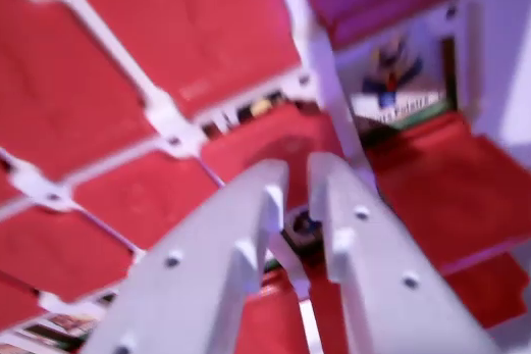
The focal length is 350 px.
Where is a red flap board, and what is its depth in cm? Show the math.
Pixel: (59, 253)
Edges: (1, 222), (116, 281)
Apparent size = sqrt((116 - 1)^2 + (281 - 222)^2) = 129 px
Physical size: about 3.4 cm
Distance = focal length * physical size / apparent size = 350 * 3.4 / 129 = 9.2 cm
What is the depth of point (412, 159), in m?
0.09
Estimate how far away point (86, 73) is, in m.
0.06
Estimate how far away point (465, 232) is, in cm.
6.7
